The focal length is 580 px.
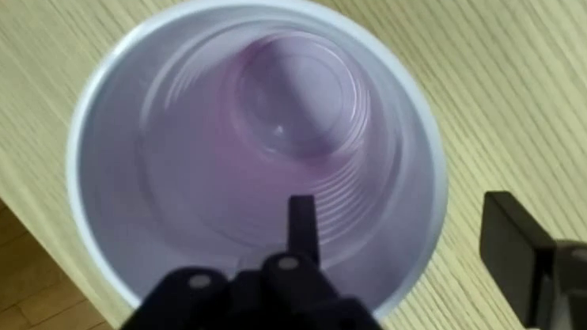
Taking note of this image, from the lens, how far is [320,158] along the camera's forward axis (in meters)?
0.237

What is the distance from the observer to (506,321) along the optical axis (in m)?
0.275

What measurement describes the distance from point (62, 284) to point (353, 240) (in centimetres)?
110.7

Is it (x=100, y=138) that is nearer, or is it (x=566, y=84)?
(x=100, y=138)

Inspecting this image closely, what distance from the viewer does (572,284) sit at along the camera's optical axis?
115 millimetres

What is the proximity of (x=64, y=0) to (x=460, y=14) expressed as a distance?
16.8cm

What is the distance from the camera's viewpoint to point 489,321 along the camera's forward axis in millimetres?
276

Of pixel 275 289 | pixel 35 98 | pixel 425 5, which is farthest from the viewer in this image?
pixel 35 98

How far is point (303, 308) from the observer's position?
0.340 feet

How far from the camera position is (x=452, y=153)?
255 millimetres

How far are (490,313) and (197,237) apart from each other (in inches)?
6.47

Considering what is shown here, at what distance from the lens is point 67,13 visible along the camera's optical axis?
0.829 ft

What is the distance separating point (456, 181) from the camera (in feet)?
0.847

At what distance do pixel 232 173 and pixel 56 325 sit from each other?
112.7 centimetres

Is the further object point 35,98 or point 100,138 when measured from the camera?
point 35,98

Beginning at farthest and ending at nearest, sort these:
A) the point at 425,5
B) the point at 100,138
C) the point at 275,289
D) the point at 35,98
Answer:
the point at 35,98 > the point at 425,5 > the point at 100,138 > the point at 275,289

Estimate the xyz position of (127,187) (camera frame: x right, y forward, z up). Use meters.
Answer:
(-0.045, 0.159, -0.006)

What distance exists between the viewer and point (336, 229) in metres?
0.194

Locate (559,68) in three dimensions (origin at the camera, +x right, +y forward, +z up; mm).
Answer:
(110, 240, 40)

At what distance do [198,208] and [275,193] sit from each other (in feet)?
0.127

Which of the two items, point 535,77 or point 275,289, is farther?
point 535,77

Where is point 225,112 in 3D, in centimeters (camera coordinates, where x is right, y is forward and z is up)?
(-2.5, 21.3, 1.9)
